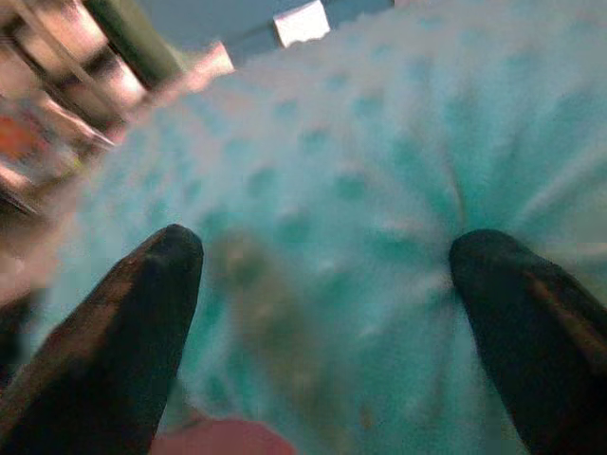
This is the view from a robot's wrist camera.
### For this image, determine the depth of the point at x=543, y=312. Give it in cm. No need to be exact.
about 7 centimeters

### For this image, determine the depth of the point at x=464, y=347. Give it in cm. No need to be exact.
about 9 centimeters

### For this image, determine the depth of the point at x=384, y=335. Give it in cm. No need to be exact.
about 9 centimeters

### For this image, determine the depth of the point at x=577, y=349. Give it in cm. No need to be exact.
about 6 centimeters

### For this image, determine the depth of the point at x=223, y=188. Give it in cm. No need to be exact.
about 12 centimeters

### For this image, determine the depth of the point at x=194, y=405. Give it in cm. No need to be exact.
about 10 centimeters

